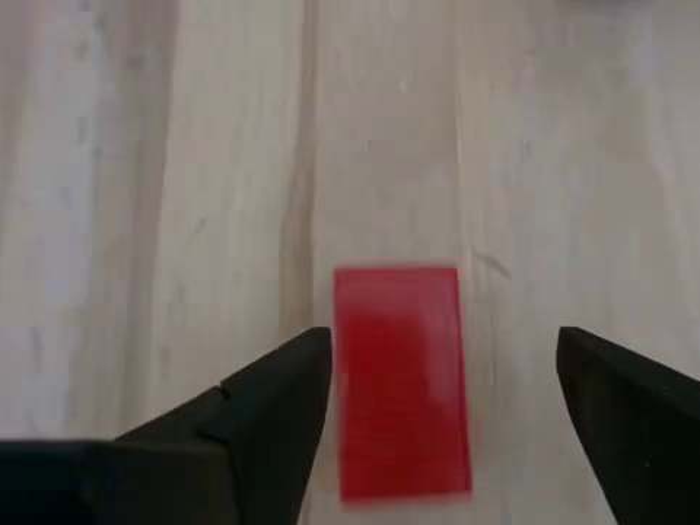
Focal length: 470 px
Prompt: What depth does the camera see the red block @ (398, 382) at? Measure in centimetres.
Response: The red block @ (398, 382) sits 11.9 cm from the camera.

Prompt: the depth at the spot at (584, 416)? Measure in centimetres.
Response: Along the camera's viewing axis, the spot at (584, 416) is 8.9 cm out.

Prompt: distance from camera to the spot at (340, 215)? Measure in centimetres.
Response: The camera sees the spot at (340, 215) at a depth of 14.5 cm.

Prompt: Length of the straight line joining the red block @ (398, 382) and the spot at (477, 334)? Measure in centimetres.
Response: Going straight from the red block @ (398, 382) to the spot at (477, 334) covers 3.2 cm.

